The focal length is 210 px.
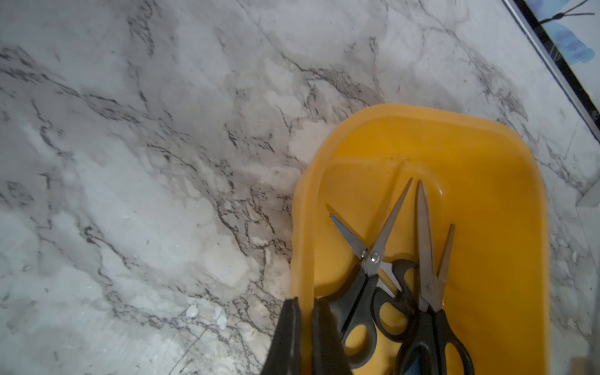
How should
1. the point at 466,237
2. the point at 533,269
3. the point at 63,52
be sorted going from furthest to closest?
the point at 466,237 > the point at 533,269 > the point at 63,52

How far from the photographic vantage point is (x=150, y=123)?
0.127 metres

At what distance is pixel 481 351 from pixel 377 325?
0.082 m

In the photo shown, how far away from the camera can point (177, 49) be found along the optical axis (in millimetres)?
132

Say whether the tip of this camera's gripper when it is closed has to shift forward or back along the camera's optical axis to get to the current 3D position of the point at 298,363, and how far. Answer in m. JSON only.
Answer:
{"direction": "back", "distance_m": 0.029}

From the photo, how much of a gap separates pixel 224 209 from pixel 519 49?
1.137ft

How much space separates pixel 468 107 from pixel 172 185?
267mm

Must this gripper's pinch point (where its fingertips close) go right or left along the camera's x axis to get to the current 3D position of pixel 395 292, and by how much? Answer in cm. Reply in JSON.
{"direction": "right", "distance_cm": 7.0}

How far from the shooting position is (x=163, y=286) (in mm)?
128

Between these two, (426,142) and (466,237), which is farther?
(466,237)

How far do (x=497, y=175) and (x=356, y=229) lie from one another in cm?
10.5

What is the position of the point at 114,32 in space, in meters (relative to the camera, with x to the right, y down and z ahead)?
(-0.110, -0.087, 0.123)

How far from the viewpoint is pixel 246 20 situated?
14.5cm

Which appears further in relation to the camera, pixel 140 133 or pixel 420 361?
pixel 420 361

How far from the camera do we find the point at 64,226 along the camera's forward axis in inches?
4.53

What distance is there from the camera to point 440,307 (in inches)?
6.25

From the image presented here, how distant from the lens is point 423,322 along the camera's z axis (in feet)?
0.505

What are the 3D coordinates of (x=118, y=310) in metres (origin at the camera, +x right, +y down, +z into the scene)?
(-0.107, 0.065, 0.122)

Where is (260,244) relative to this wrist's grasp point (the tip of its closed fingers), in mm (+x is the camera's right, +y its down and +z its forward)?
(-30, -16, 51)

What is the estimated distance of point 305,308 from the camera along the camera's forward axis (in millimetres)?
83

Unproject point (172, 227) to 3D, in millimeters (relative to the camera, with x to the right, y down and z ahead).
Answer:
(-81, 21, 130)

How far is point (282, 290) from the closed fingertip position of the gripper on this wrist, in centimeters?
5.9

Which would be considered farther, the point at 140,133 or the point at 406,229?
the point at 406,229

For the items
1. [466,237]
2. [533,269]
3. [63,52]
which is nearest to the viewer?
[63,52]

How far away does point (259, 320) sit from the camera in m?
0.145

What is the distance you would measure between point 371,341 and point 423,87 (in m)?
0.201

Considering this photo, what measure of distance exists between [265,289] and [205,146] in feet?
0.325
